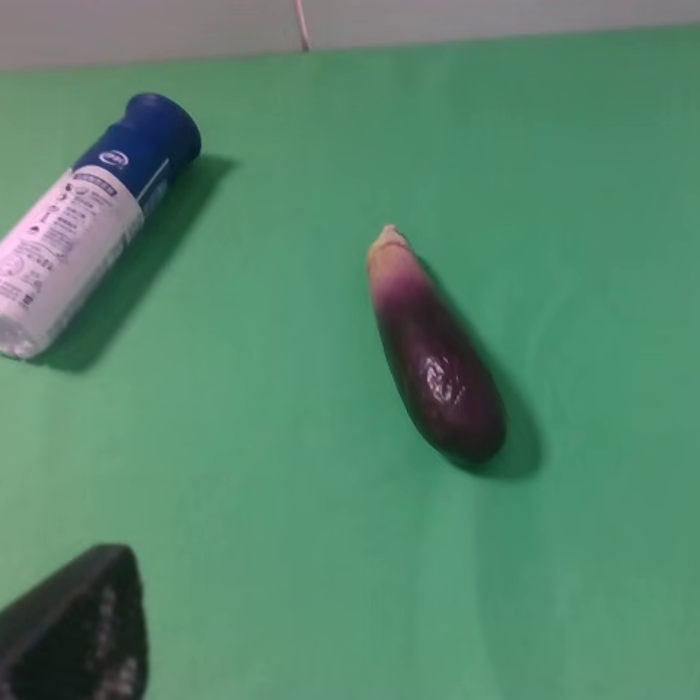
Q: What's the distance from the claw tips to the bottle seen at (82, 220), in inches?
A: 15.9 inches
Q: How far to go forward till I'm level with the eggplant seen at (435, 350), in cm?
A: 27.3 centimeters
